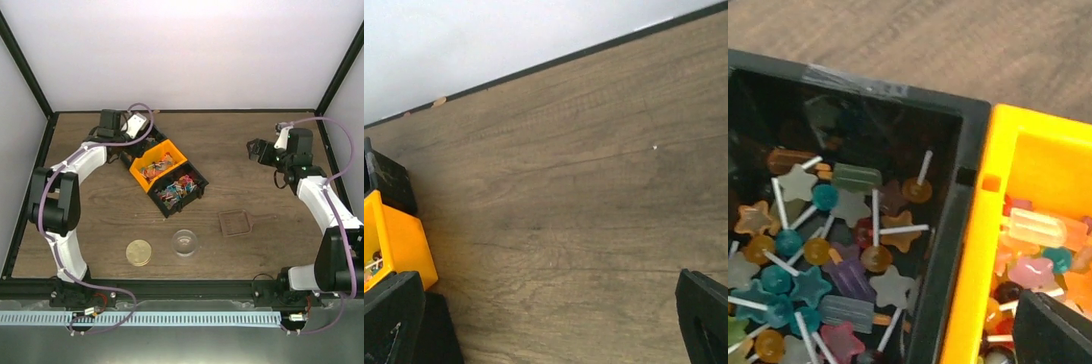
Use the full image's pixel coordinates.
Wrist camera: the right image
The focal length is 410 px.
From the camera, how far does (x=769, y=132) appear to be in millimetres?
210

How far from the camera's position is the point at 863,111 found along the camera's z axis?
0.576 feet

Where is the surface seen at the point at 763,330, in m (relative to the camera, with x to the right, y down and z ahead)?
(-0.070, 0.071, 0.189)

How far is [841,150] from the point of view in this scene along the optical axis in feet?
0.70

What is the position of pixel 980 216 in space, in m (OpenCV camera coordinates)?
(0.024, 0.012, 0.146)

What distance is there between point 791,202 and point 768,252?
2.9cm

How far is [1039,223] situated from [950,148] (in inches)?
2.47

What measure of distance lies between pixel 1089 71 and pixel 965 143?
15.4 cm

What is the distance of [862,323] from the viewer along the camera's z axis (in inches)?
7.66

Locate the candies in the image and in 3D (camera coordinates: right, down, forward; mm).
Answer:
[810,290], at (-48, 53, 196)

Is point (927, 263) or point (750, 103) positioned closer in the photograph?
point (927, 263)

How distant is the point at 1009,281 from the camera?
198mm

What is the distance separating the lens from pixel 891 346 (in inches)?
7.67

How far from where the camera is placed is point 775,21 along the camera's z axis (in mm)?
275

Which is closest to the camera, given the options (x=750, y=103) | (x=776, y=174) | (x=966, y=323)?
(x=966, y=323)

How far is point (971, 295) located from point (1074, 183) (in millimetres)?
80

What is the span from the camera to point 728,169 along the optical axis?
0.18 meters

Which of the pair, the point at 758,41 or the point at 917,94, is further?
the point at 758,41
